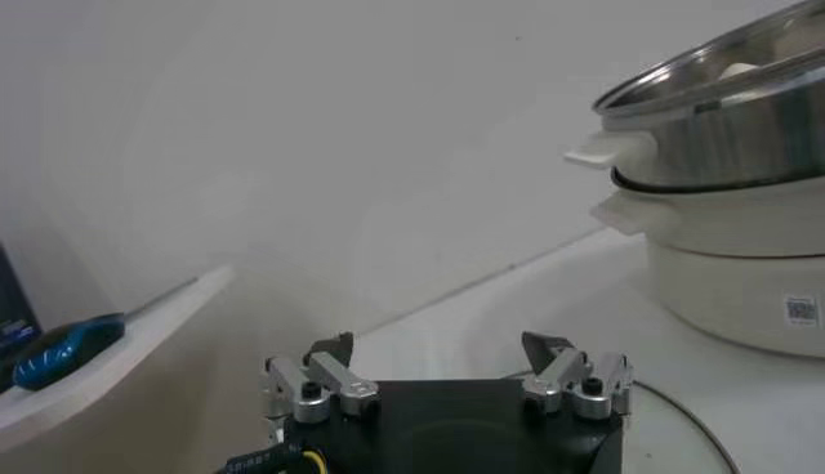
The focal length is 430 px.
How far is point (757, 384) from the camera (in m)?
0.303
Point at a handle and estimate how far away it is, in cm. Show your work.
Pixel: (611, 147)
Endpoints: (572, 150), (656, 150)
Size in pixels = 656 - 572 = 84 px
Real size: about 6.9 cm
Distance = focal length * real size / size in pixels = 430 * 6.9 / 84 = 35.3 cm
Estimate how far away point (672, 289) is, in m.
0.373
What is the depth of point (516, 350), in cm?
47.7
